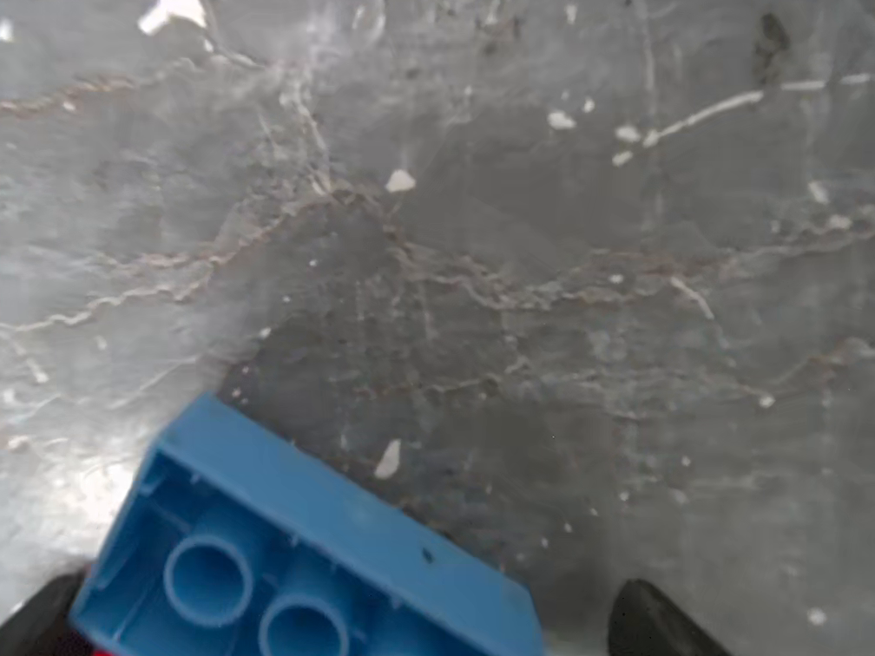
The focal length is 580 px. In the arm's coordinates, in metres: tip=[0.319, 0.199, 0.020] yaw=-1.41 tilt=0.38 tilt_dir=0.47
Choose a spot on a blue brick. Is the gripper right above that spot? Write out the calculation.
Blue brick: pixel (265, 588)
Spot straight below the gripper: (349, 604)
Offset right in the picture: about -0.011 m
Offset up in the picture: about 0.007 m
Picture right, in the arm's axes = (cos(yaw), sin(yaw)) = (cos(-1.41), sin(-1.41)) = (0.160, -0.987)
Picture up, in the arm's axes = (-sin(yaw), cos(yaw)) = (0.987, 0.160)
Move = offset right * picture right + offset up * picture up = -0.011 * (0.160, -0.987) + 0.007 * (0.987, 0.160) = (0.005, 0.012) m
Target = tip + move = (0.319, 0.199) + (0.005, 0.012) = (0.324, 0.211) m
Length of the move = sqrt(0.005^2 + 0.012^2) = 0.013 m
Lined up (within 0.02 m)? 0.013 < 0.02, so yes
